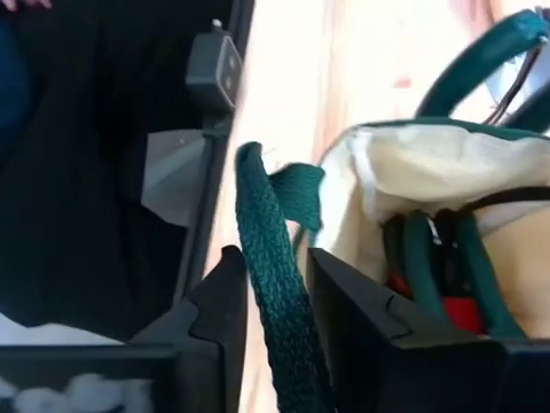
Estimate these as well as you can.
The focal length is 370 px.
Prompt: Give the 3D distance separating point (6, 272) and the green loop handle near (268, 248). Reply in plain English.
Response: Looks like 17.1 inches.

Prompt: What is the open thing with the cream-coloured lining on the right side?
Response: It looks like an open fabric bag with a pale lining and green trim.

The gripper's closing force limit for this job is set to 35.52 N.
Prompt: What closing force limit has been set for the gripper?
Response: 35.52 N

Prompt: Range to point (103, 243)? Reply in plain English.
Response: Depth: 15.9 inches.

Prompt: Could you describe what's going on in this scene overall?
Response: A black gripper has a dark green woven strap between its jaws, above a light wooden surface. To the right is an open bag with a cream lining and green trim, with green, black and red items inside. On the left, past the edge of the wood, the view is mostly dark.

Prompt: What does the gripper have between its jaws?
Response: A dark green fabric strap

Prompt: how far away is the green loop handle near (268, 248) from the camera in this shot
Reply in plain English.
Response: Around 3.9 inches.

